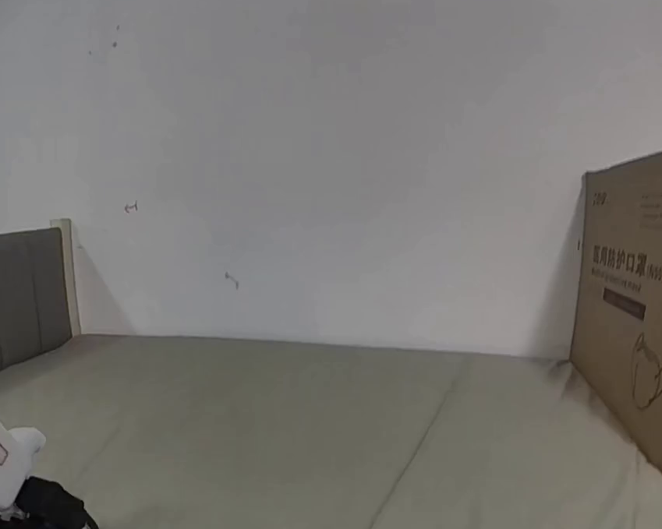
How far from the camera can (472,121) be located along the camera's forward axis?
3.497 ft

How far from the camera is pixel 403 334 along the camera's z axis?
1144 mm

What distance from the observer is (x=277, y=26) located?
1.145m

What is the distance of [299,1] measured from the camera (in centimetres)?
112.7

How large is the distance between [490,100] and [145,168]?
3.186 ft

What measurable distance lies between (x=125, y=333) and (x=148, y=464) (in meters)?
0.890

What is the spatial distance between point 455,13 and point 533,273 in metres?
0.719

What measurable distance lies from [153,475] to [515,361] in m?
0.874

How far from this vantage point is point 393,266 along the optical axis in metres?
1.137

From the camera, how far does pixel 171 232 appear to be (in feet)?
4.128

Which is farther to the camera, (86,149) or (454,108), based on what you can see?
(86,149)

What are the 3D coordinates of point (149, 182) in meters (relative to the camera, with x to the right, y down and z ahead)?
(-0.536, -0.260, 1.259)

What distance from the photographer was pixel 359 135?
1.128 meters

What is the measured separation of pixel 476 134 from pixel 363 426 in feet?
2.562

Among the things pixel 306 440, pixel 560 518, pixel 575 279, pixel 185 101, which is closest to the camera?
pixel 560 518

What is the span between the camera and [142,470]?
516 millimetres

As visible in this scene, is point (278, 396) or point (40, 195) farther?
point (40, 195)

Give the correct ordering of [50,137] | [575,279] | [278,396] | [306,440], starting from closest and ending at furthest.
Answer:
[306,440]
[278,396]
[575,279]
[50,137]

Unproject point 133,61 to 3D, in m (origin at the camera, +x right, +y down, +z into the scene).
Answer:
(-0.608, -0.657, 1.240)

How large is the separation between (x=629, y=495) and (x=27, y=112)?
1.950m

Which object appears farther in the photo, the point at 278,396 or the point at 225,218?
the point at 225,218

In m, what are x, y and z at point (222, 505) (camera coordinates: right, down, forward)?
(-0.130, 0.271, 0.449)

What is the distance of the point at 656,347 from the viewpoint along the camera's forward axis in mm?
585
